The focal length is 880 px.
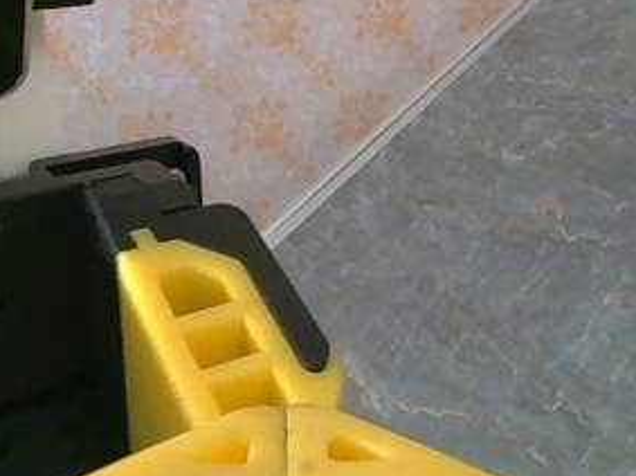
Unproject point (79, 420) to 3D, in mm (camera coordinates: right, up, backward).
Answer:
(-45, -34, -168)

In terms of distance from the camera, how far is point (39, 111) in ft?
0.548

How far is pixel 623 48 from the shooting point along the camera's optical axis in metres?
0.555

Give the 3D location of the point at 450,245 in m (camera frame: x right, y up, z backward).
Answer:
(0.082, -0.004, -0.553)

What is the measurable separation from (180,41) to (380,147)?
0.179 metres

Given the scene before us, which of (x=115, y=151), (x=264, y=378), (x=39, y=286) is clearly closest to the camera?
(x=264, y=378)

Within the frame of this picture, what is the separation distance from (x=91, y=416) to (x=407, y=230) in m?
0.434

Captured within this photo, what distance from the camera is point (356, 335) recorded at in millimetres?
561

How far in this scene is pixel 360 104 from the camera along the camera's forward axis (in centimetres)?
75.3

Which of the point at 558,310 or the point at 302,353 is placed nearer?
the point at 302,353

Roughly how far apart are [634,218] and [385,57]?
0.321 m

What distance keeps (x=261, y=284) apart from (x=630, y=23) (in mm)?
488

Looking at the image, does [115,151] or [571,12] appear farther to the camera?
[571,12]

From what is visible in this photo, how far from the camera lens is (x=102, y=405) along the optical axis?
0.559 ft

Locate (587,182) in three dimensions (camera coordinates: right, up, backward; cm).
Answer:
(15.5, 3.3, -51.0)

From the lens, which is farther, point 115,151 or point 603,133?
point 603,133

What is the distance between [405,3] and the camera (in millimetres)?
720

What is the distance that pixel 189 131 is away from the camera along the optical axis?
0.721 metres

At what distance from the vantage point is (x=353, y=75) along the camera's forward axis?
738 millimetres

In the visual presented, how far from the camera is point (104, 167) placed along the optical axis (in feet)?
0.590

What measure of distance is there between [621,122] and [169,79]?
1.150 feet

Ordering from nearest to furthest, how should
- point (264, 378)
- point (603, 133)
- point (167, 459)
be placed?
point (167, 459) → point (264, 378) → point (603, 133)

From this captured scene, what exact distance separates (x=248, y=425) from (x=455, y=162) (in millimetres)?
526
